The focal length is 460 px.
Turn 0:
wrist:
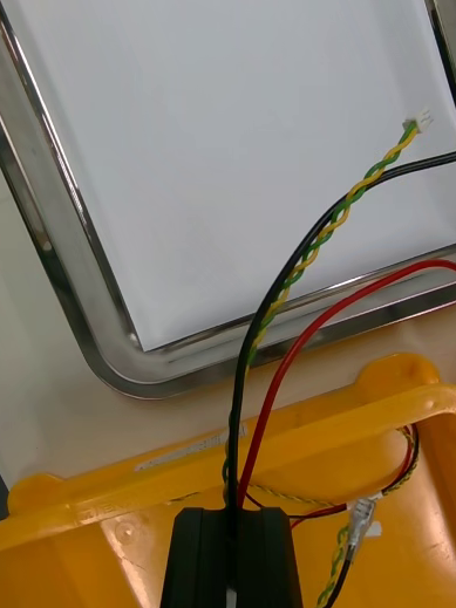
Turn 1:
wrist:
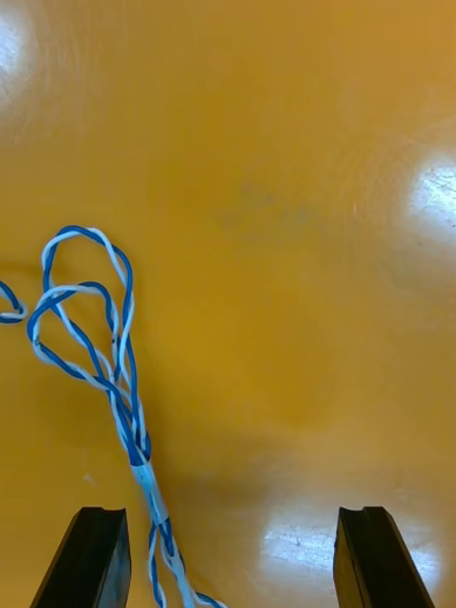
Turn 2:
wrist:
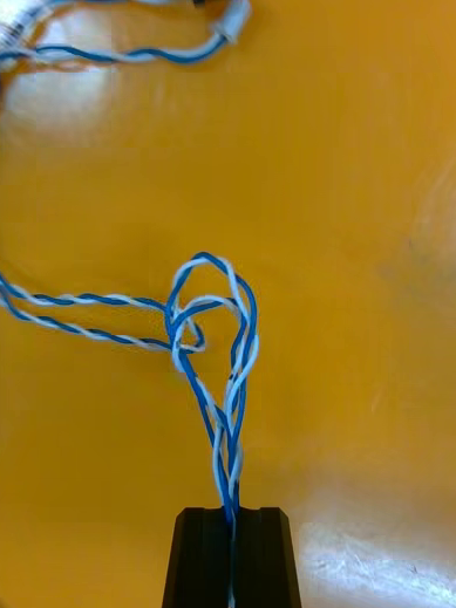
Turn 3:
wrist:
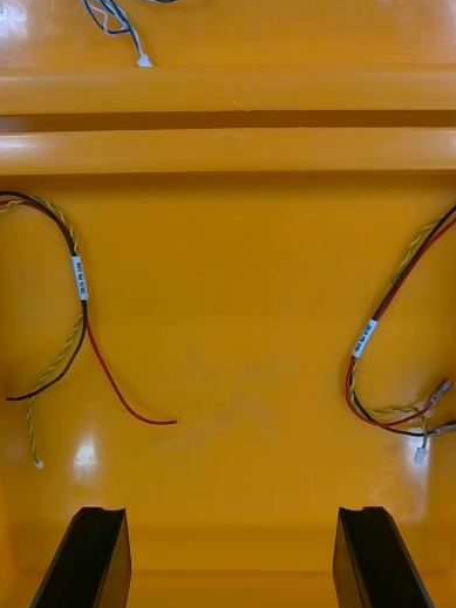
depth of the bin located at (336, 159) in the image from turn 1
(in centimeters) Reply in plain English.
Looks like 10.1 cm.

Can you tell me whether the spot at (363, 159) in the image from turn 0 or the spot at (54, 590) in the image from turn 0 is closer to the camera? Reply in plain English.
Pretty sure it's the spot at (363, 159) in the image from turn 0.

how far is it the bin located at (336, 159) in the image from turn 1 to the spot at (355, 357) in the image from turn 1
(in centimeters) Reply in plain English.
Around 4.8 cm.

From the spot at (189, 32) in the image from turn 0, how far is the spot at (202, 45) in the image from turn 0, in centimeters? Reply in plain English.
I'd say 0.9 cm.

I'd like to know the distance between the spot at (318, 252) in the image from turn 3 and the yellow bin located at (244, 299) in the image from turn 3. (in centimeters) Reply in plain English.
Just about 4.7 cm.

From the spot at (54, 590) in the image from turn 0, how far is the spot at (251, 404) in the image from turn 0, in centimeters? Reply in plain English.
Approximately 18.8 cm.

